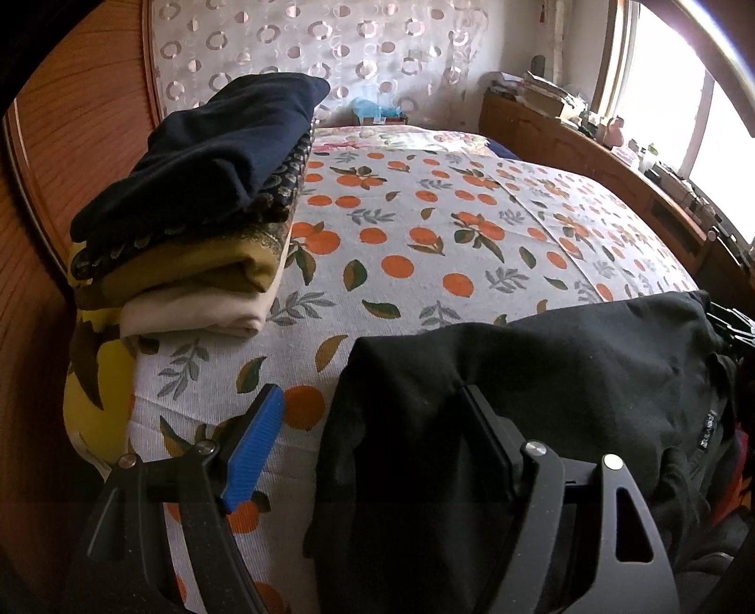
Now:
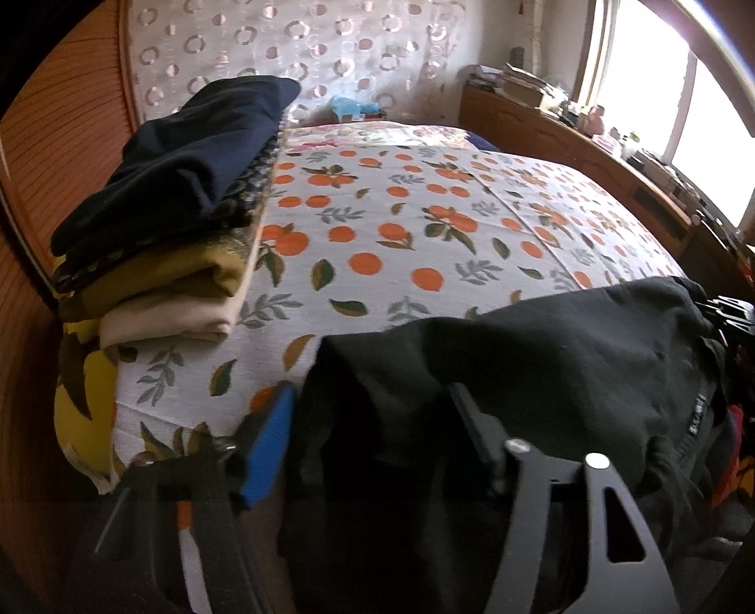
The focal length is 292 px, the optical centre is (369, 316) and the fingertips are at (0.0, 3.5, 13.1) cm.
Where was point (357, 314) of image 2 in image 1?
[390, 317]
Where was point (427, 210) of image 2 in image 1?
[456, 216]
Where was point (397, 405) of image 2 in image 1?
[428, 408]
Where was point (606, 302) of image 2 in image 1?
[627, 315]
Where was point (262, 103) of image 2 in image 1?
[295, 99]
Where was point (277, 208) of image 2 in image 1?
[306, 205]
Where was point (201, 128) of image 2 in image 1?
[231, 121]
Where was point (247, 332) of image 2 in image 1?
[278, 329]
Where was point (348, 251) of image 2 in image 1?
[379, 253]
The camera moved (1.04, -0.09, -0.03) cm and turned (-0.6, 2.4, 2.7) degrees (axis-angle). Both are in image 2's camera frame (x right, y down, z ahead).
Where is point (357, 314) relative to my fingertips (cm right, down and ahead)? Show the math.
Match in image 1: (390, 317)
Lens distortion: small
With the camera's turn undone = (390, 317) rotated by (0.6, -2.4, -2.7) degrees = (378, 313)
Parallax in x = 378 - 357 = 21 px
Pixels from centre = 378 - 369 = 9 px
Depth = (focal length * move right - pixels from centre * move ahead) / parallax = (292 * 1.04 - 9 * (-0.03)) / 21 = (303.68 - (-0.27)) / 21 = 303.95 / 21 = 14.5 cm
Right of the camera = (x - centre x) * depth / focal length = (357 - 369) * 14.5 / 292 = -0.6 cm
Down from the camera = (y - centre y) * depth / focal length = (314 - 316) * 14.5 / 292 = -0.1 cm
Offset = (right, down, depth) - fingertips = (-0.6, -0.1, 14.5) - (0.0, 3.5, 13.1) = (-0.6, -3.6, 1.4) cm
Between the fingers? no
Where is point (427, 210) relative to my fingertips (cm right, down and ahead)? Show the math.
Match in image 1: (456, 216)
Lens distortion: too large to triangulate
Depth by eye: about 21.8 cm
Right of the camera: about 4.6 cm
Down from the camera: about -8.5 cm
Offset = (right, down, depth) - fingertips = (4.6, -8.5, 21.8) - (0.0, 3.5, 13.1) = (4.6, -12.0, 8.7) cm
Between the fingers? no
